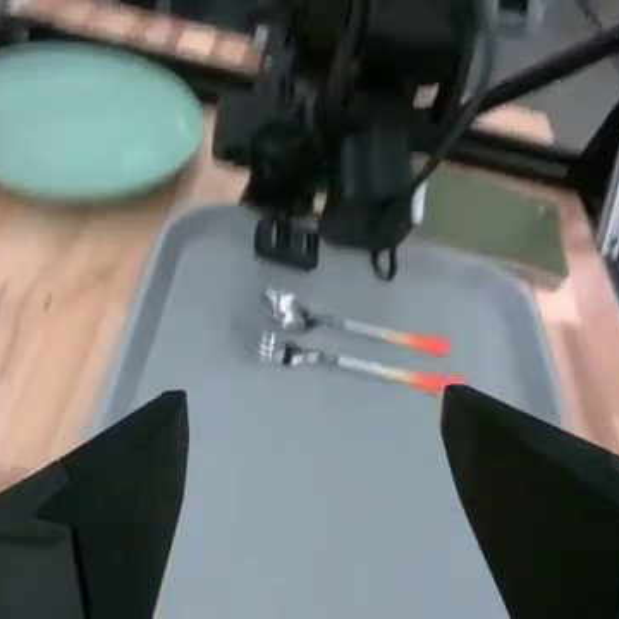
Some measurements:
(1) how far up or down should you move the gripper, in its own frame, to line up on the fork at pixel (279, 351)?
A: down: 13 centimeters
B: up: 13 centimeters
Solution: A
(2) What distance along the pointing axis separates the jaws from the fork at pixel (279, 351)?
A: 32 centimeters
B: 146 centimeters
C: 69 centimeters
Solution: A
